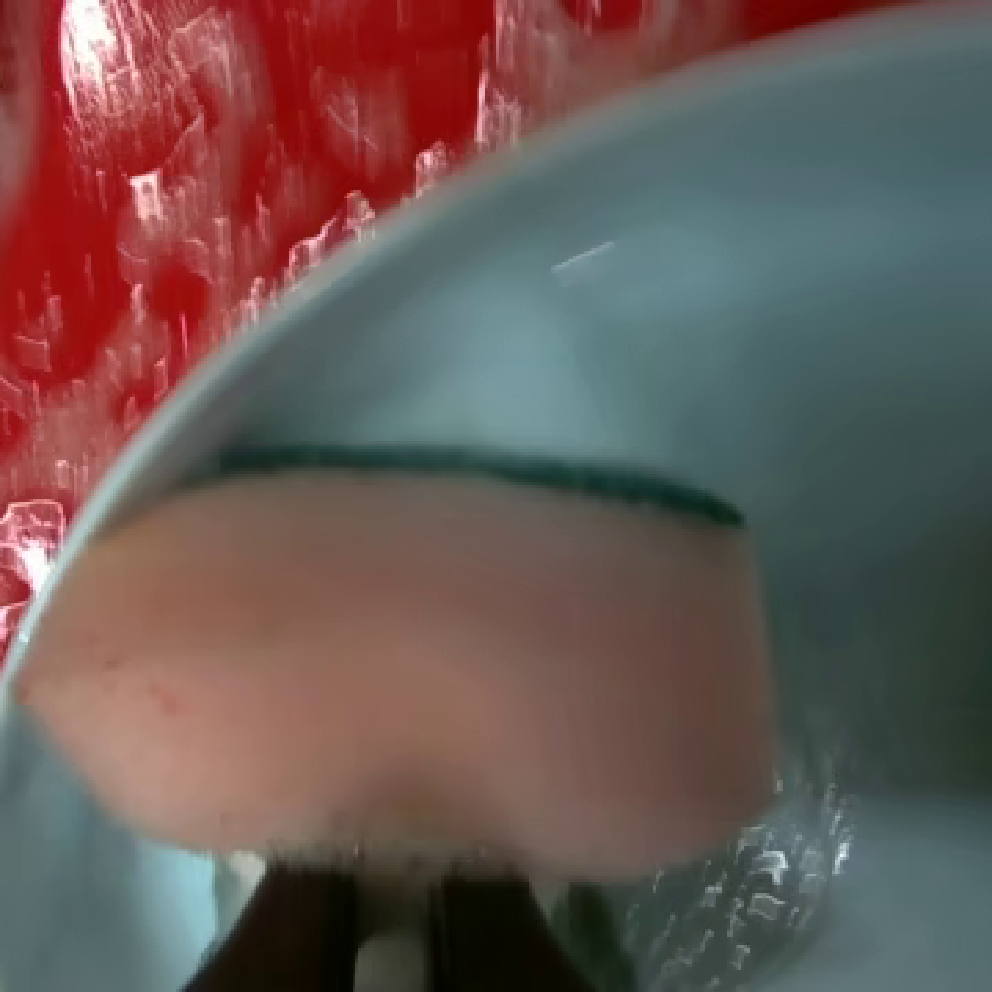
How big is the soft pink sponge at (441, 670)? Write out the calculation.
Actual size ≈ 7.4 cm
Endpoints: (35, 640), (771, 696)
Apparent size = √((771 − 35)² + (696 − 640)²) = 738 px
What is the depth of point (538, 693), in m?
0.08
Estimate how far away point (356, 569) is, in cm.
8.1
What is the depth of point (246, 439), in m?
0.09
